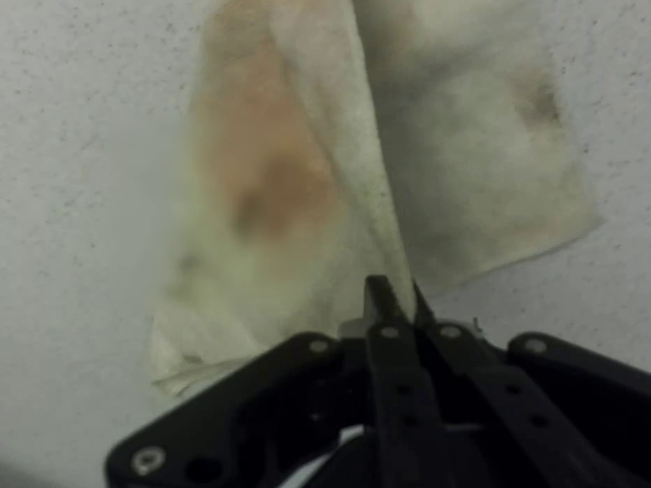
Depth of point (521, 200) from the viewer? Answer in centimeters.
About 26.8 cm from the camera.
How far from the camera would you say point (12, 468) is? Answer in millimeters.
Looks like 408 mm.
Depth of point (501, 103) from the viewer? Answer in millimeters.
It's about 247 mm away.
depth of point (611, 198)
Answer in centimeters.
Depth: 26.6 cm.
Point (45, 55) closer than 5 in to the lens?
No.
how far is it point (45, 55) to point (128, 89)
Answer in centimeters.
4.4 cm or so.
